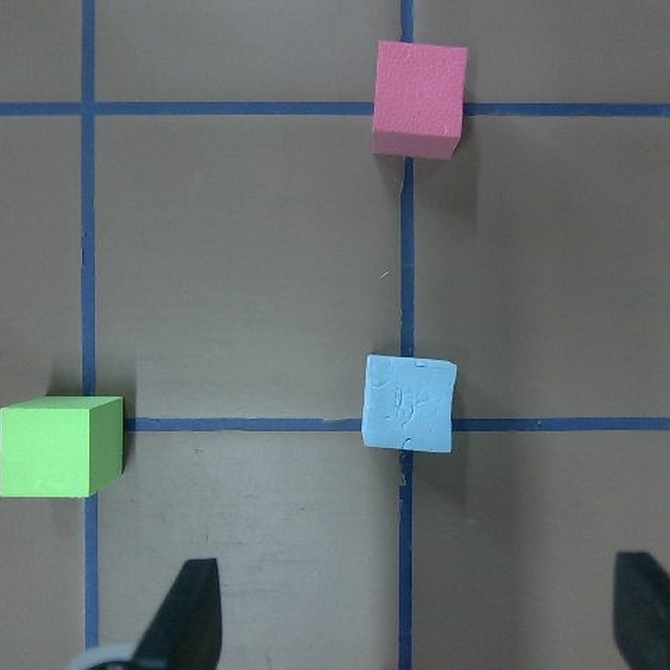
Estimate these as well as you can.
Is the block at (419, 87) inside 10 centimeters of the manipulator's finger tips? no
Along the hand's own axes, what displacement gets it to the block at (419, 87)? 2.3 centimeters right, 19.1 centimeters up, 29.0 centimeters forward
